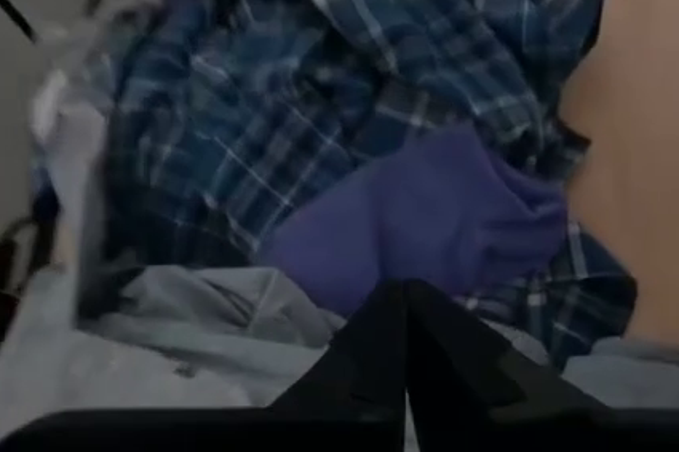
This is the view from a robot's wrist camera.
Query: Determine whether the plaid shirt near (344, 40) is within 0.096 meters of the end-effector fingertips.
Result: No
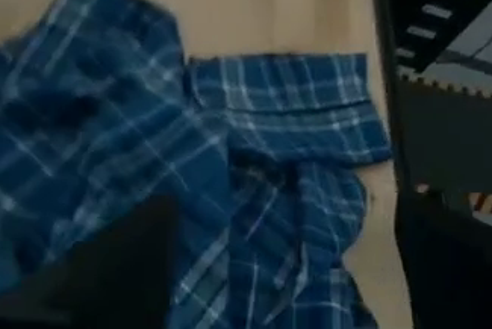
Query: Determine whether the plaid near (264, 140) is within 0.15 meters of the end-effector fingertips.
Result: No
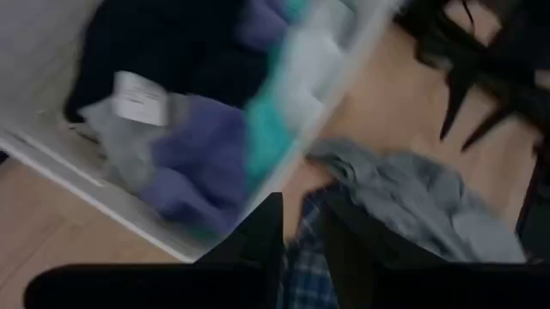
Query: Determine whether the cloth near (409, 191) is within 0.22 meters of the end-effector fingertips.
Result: No
